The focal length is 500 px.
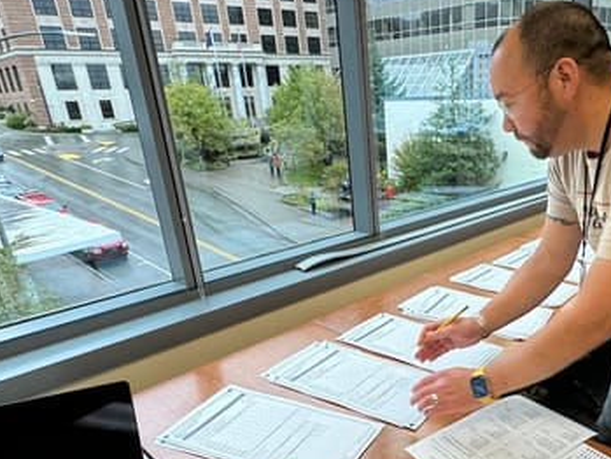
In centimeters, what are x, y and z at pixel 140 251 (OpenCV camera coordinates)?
(-48, 9, 173)

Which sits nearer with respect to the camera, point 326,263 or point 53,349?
point 53,349

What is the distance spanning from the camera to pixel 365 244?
6.90 feet

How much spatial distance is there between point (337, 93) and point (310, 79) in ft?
0.42

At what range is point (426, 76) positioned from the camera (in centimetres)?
250

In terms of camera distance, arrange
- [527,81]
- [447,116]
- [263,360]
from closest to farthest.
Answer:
[527,81]
[263,360]
[447,116]

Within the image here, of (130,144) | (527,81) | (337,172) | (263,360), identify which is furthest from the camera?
(337,172)

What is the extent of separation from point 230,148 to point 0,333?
848mm

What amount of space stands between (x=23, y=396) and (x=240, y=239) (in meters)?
0.82

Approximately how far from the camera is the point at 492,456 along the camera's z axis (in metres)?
0.84

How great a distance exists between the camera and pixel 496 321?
1211mm

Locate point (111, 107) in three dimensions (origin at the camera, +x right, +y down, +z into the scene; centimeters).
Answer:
(-51, -32, 165)

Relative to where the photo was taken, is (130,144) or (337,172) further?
(337,172)

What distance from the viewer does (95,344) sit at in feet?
4.84

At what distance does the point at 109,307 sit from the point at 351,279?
2.61 ft

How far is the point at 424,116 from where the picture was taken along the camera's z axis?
2532 millimetres

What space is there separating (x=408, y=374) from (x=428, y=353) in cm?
7

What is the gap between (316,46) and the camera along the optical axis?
6.62ft

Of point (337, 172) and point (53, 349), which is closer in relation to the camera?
point (53, 349)

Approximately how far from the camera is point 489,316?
3.98 ft

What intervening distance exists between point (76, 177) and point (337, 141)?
3.07 feet

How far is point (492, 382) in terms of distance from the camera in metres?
0.87

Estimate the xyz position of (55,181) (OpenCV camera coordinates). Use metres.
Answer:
(-0.65, -0.11, 1.61)
